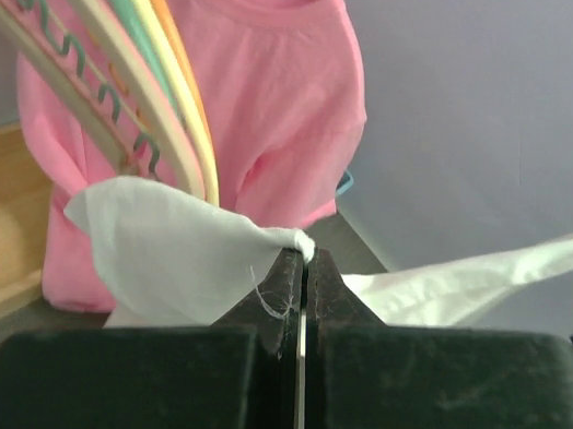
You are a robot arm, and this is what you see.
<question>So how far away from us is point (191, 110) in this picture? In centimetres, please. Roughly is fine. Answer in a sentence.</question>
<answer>Along the camera's viewing axis, point (191, 110) is 28 cm out.</answer>
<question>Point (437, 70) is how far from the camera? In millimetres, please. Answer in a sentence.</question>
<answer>From the viewpoint of this photo, point (437, 70) is 714 mm away.</answer>
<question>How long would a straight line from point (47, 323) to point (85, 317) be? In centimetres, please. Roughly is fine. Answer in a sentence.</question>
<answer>The distance separating point (47, 323) and point (85, 317) is roughly 5 cm.</answer>
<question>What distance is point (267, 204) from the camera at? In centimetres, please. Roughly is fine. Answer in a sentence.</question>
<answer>Point (267, 204) sits 57 cm from the camera.</answer>
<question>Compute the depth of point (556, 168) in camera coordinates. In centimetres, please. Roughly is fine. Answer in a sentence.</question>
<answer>In camera coordinates, point (556, 168) has a depth of 66 cm.</answer>
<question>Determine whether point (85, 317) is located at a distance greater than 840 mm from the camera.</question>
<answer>no</answer>
